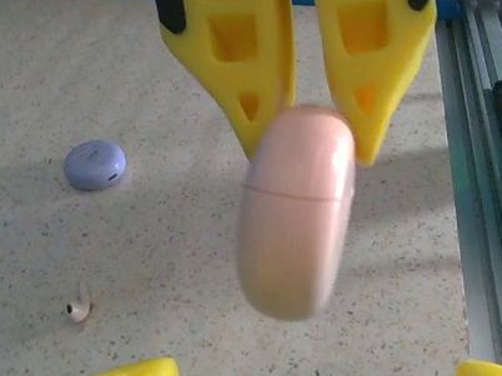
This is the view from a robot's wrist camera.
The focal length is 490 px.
- Sorting the image centre and the pale earbud located at [78, 309] by x ascending, which comes first, the centre or the object?
- the object
- To tow the pale earbud located at [78, 309] toward the nearer side edge of the picture, do you pull it right?
- no
